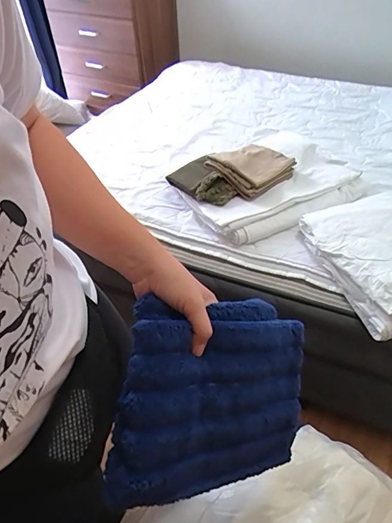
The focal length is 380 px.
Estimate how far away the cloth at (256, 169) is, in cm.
108.9
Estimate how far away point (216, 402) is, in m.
0.371
